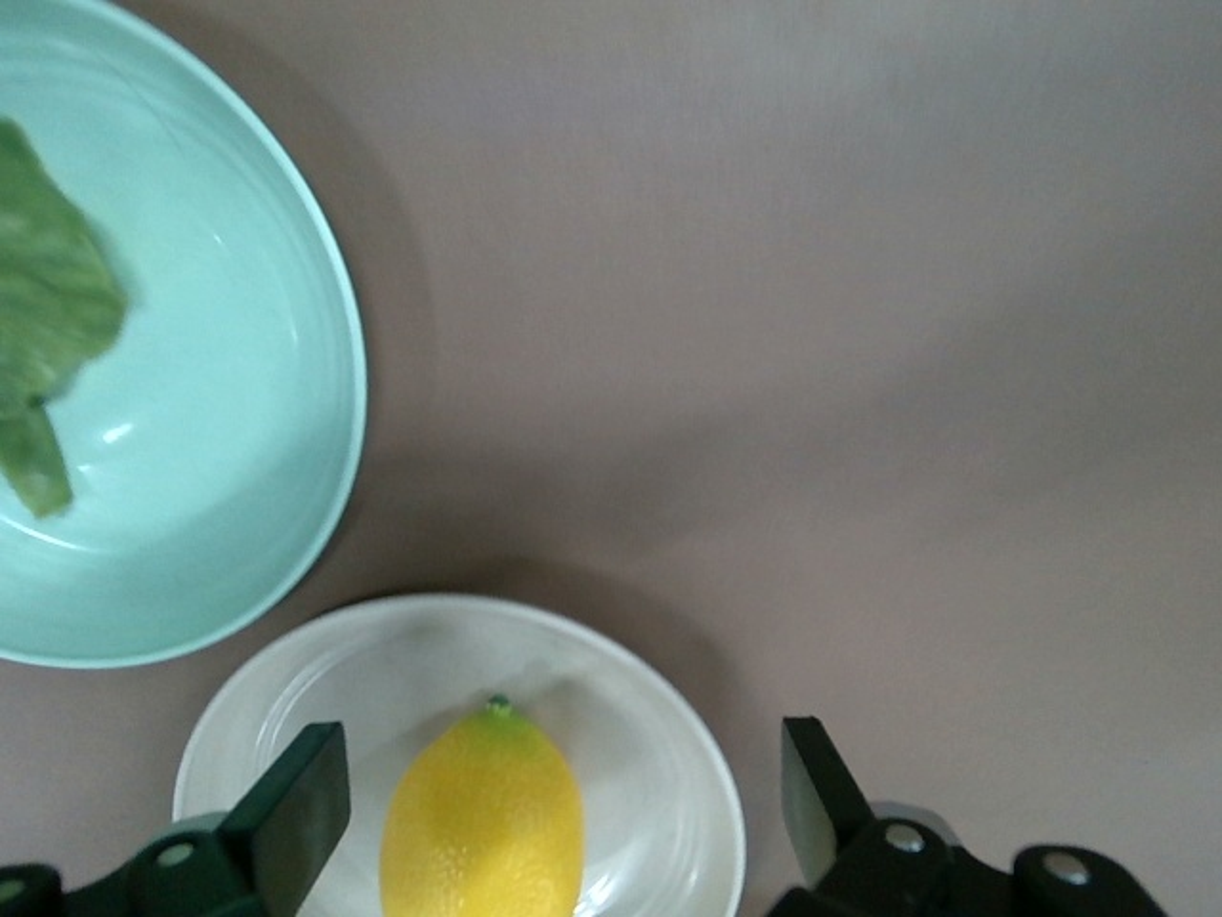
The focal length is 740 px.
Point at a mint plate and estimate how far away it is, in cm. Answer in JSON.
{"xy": [230, 442], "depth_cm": 25.4}
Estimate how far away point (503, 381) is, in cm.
24.5
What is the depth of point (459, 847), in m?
0.225
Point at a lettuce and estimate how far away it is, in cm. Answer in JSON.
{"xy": [48, 325], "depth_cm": 23.8}
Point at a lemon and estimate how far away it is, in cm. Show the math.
Position in the image: (482, 824)
Edge pixels: (390, 807), (581, 807)
Apparent size = 581 - 390 = 191 px
True size ≈ 6.2 cm
Distance = focal length * true size / apparent size = 740 * 6.2 / 191 = 24.0 cm
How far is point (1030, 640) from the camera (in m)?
0.261
